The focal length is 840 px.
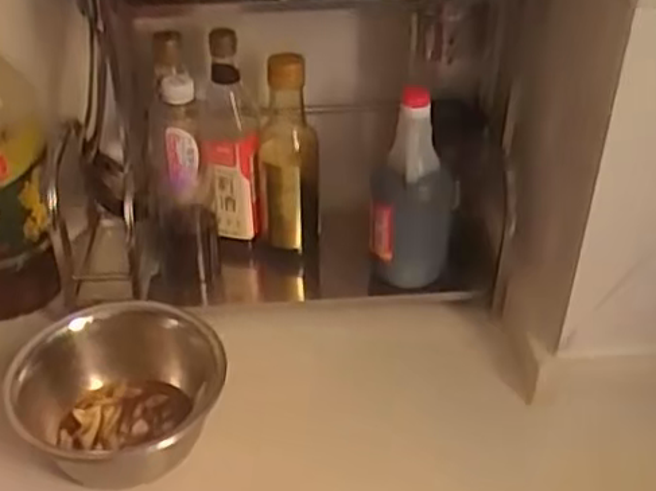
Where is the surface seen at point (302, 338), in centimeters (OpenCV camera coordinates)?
(-2.8, 10.1, 91.0)

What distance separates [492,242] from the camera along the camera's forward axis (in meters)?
1.00

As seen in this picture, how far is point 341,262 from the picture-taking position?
111.4 centimetres

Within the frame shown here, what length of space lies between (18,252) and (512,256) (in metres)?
0.51

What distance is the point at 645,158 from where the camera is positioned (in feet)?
2.40

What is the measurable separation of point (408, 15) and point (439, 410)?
39.9 cm

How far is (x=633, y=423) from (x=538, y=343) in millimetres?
123

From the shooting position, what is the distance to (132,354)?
0.83 meters

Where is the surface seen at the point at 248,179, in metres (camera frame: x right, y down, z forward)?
(-0.088, -0.073, 0.926)

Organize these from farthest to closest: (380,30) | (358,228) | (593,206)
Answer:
(358,228), (380,30), (593,206)

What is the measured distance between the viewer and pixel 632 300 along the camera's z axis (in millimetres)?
799

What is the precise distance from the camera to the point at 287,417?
886mm

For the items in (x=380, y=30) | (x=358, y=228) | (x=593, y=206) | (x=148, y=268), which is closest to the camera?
(x=593, y=206)

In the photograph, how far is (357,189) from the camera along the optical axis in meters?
1.05

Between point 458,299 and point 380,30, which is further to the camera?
point 458,299

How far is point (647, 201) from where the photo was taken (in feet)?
2.47

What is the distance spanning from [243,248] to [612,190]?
421mm

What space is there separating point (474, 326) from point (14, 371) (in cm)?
47.4

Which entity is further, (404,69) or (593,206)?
(404,69)

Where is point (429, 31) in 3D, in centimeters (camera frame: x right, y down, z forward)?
(9.7, -20.7, 81.7)

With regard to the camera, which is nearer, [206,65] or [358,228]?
[206,65]

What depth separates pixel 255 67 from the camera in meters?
0.88

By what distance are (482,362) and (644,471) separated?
0.18 meters
